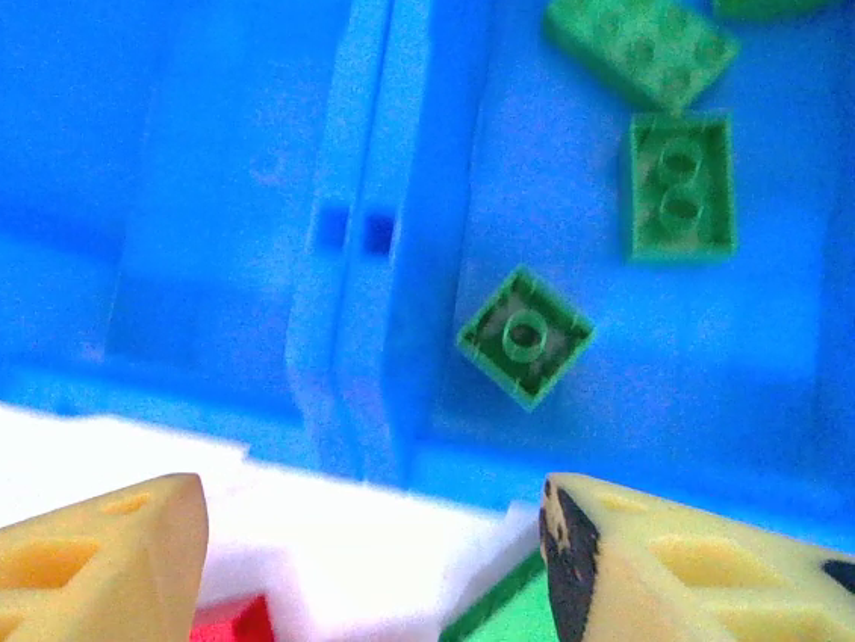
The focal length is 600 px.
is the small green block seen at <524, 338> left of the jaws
Nope
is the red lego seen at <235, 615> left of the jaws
Yep
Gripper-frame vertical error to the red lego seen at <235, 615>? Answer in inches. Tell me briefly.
Shift 5.2 in down.
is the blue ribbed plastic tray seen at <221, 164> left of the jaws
Yep
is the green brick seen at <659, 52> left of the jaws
Nope
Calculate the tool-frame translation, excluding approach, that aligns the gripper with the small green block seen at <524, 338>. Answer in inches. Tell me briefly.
You'd move 1.9 in right and 1.1 in down.
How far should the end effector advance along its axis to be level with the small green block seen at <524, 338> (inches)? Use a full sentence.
Along where the gripper points, the separation between its tips and the small green block seen at <524, 338> is 3.7 in.
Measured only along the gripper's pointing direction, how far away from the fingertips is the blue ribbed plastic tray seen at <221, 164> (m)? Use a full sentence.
The approach-axis offset between the TCP and the blue ribbed plastic tray seen at <221, 164> is 0.195 m.
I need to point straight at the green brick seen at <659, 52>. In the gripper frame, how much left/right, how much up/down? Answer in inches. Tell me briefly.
The gripper should go 4.1 in right and 2.1 in up.
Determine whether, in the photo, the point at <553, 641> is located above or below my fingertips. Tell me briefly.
The point at <553, 641> appears below the fingertips in the photo.
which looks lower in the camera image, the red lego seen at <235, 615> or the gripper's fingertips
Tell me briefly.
The red lego seen at <235, 615> is lower in the camera image.
